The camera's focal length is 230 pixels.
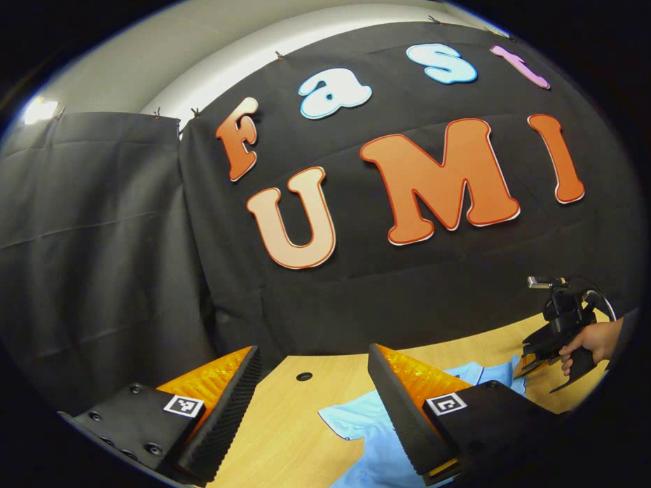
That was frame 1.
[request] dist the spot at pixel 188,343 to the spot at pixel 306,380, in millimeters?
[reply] 487mm
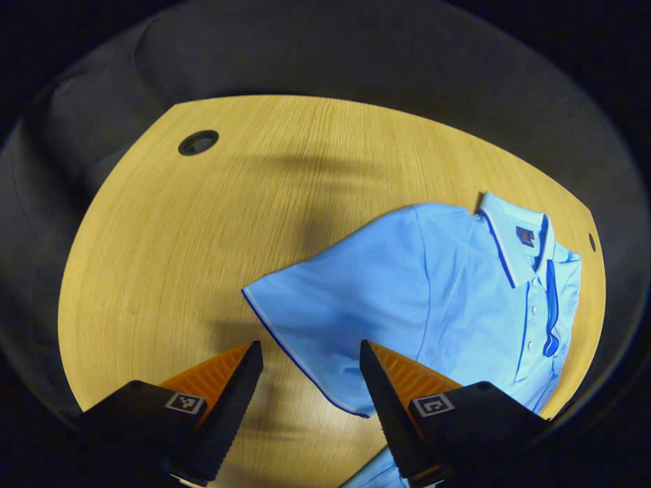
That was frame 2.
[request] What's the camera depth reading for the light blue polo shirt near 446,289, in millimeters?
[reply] 162mm
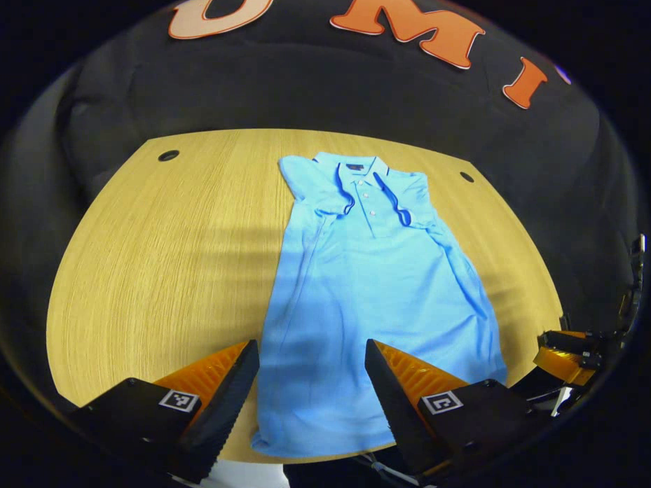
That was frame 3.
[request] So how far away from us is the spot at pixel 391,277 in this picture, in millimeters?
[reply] 298mm
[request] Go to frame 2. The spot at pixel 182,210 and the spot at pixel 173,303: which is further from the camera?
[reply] the spot at pixel 182,210
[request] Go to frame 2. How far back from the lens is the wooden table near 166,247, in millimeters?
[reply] 155mm
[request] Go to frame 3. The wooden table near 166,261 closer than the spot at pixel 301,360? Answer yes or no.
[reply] no
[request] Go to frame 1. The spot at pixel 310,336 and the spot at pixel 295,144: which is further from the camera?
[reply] the spot at pixel 310,336
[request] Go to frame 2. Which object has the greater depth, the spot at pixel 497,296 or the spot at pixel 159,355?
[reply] the spot at pixel 497,296
